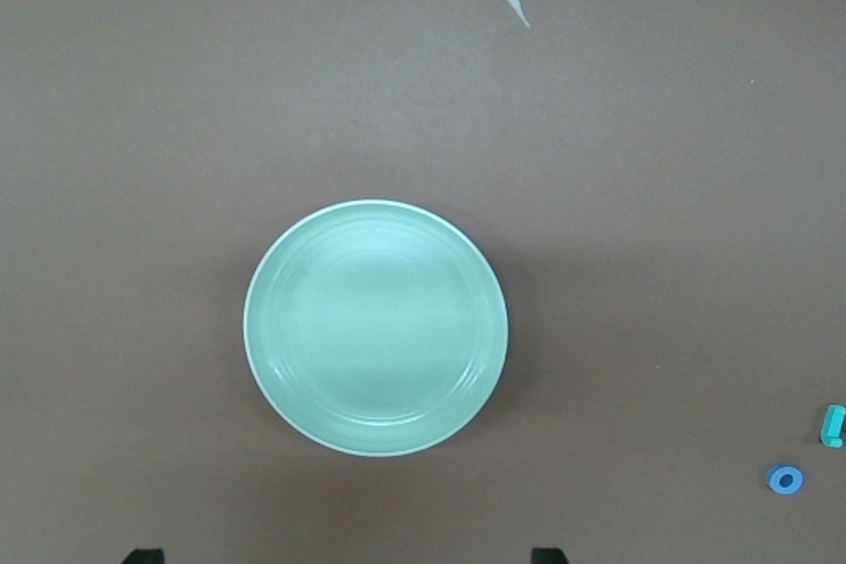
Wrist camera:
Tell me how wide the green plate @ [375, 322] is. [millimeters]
197 millimeters

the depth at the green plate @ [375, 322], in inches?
18.9 inches

